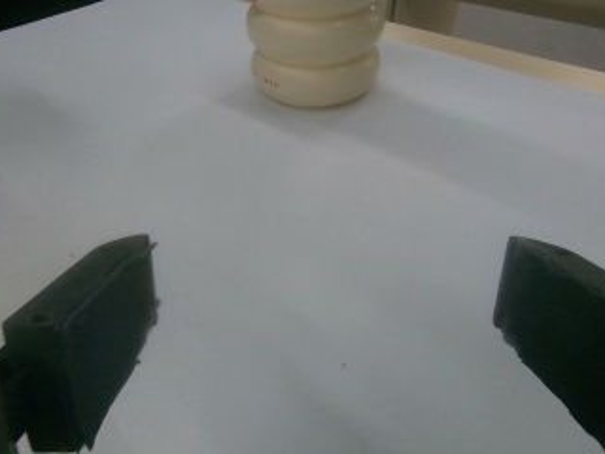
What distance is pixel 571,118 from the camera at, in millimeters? 310
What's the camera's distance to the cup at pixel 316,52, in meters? 0.288
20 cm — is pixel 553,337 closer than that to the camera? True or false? True
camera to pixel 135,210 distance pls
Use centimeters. 24.2
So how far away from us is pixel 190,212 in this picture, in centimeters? 24.1
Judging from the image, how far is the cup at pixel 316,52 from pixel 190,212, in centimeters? 14.5
